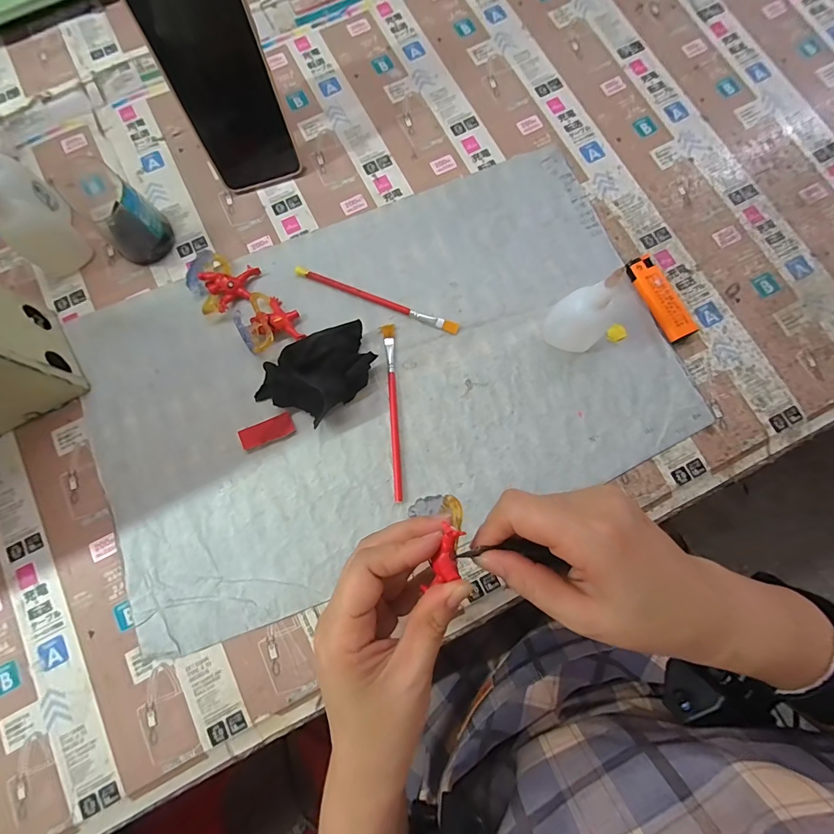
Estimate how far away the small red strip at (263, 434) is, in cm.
33.2
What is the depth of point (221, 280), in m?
0.34
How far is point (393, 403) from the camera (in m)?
0.33
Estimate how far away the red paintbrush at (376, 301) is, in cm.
35.6
